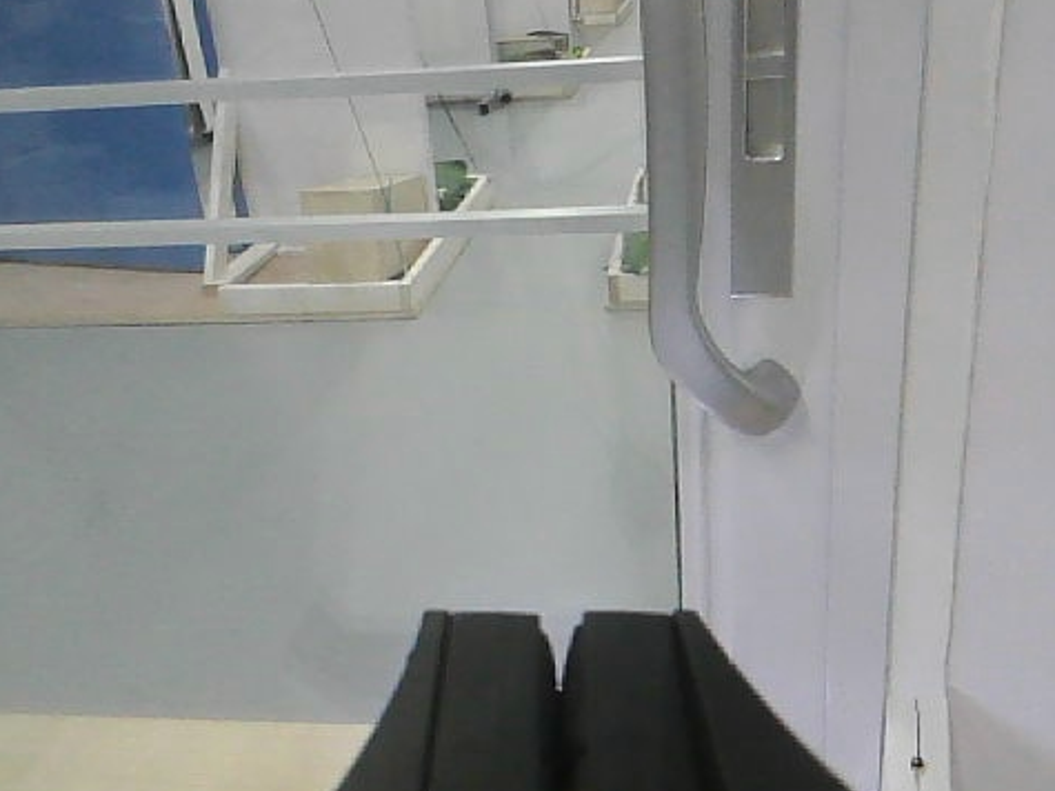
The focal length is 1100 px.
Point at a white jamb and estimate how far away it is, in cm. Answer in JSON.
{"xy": [920, 345], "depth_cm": 51.1}
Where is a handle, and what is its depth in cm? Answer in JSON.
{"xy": [678, 192], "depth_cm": 43.7}
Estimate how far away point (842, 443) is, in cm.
53.0
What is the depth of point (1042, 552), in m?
0.555
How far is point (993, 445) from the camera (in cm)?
53.3
